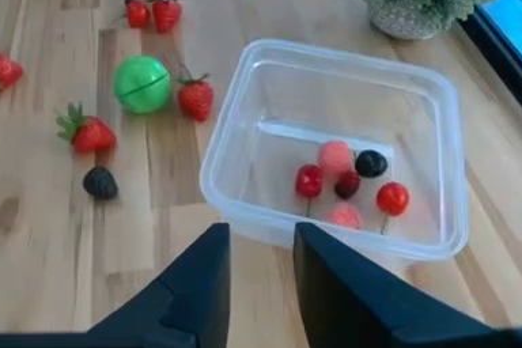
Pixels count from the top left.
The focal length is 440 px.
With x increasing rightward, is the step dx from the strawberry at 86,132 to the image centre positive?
yes
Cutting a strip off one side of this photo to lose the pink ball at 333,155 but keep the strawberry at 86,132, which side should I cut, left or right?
right
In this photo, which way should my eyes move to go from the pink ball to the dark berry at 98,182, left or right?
left
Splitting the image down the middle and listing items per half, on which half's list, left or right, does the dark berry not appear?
right
